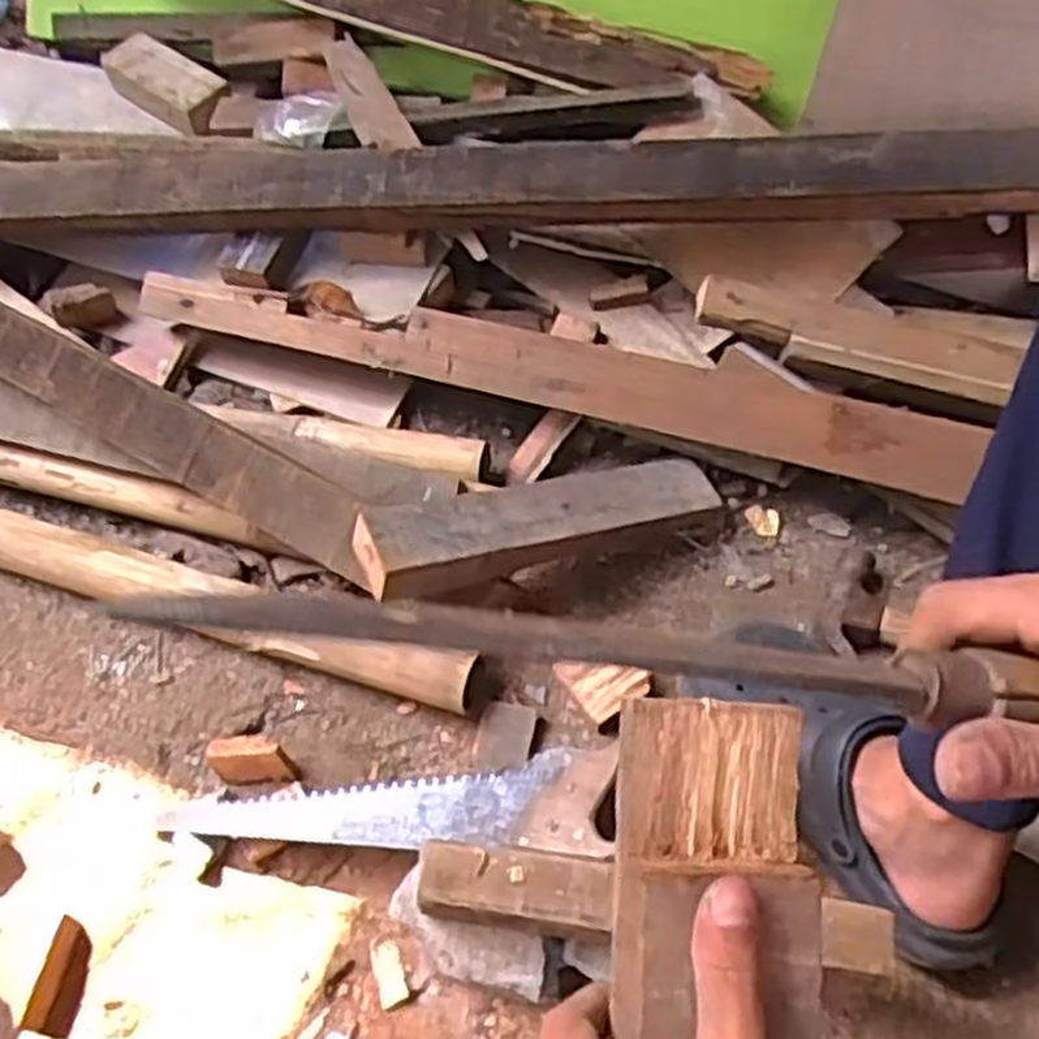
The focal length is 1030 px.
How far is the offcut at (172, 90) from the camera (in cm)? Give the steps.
Opposite edges: (103, 52), (212, 114)
True size: about 13.5 cm
Size in the image = sqrt((212 - 103)^2 + (114 - 52)^2) = 125 px
Distance = focal length * true size / size in the image = 1030 * 13.5 / 125 = 111.2 cm
